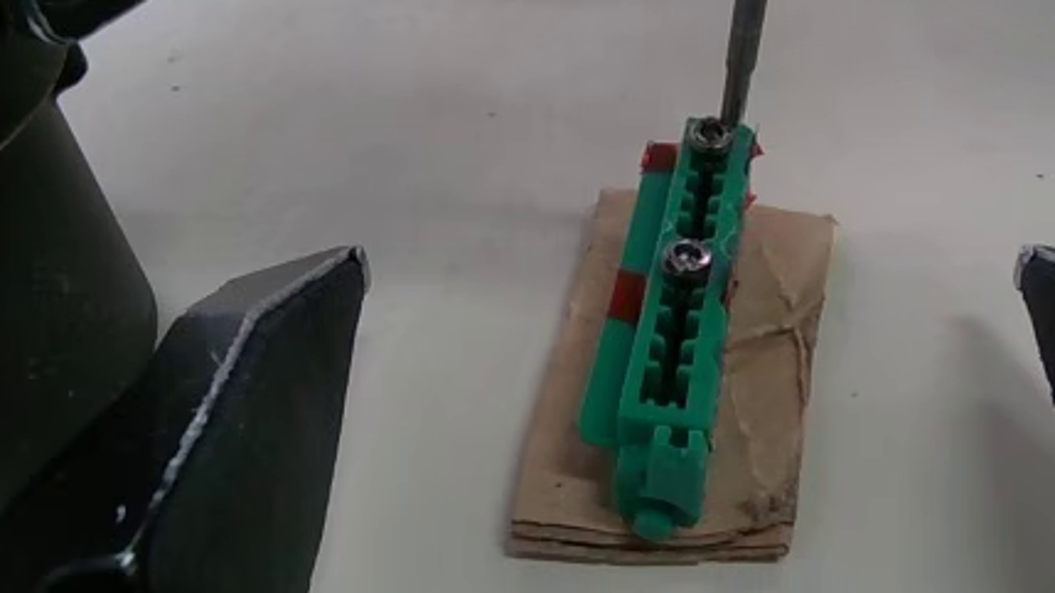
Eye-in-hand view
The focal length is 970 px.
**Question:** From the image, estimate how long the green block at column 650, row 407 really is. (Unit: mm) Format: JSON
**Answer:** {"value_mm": 45}

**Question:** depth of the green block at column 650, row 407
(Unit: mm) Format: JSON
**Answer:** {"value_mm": 90}

